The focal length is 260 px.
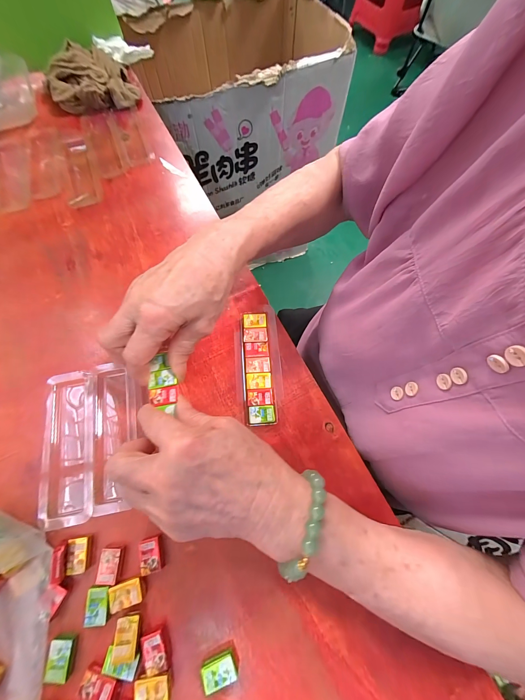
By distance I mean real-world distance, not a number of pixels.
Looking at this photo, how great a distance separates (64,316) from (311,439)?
306mm

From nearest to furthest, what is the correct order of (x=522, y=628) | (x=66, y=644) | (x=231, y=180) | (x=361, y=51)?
(x=522, y=628) → (x=66, y=644) → (x=231, y=180) → (x=361, y=51)

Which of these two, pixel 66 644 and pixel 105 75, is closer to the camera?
pixel 66 644

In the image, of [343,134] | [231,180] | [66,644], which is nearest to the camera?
[66,644]

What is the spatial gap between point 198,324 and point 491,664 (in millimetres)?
291

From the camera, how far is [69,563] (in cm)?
22.0

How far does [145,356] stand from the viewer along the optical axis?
20.7cm

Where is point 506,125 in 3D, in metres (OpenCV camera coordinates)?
(0.151, -0.139, 0.163)

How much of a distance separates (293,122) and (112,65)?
1.327 feet

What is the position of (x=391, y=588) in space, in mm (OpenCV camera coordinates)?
(80, 148, 164)

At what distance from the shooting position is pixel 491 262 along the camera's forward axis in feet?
0.55

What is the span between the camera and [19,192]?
35.7 cm

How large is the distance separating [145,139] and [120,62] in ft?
0.60

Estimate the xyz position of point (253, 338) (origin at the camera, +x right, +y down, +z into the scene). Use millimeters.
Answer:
(-10, -13, 288)

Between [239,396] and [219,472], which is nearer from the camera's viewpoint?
[219,472]

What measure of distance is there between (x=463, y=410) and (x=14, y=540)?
1.229ft

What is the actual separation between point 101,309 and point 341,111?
780 mm

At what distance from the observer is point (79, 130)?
39.6cm

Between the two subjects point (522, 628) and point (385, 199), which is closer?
point (522, 628)

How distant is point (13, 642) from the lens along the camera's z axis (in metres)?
0.21

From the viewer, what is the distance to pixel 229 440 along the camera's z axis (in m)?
0.18

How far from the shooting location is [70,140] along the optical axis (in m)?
0.39

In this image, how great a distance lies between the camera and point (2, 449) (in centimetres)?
25.8
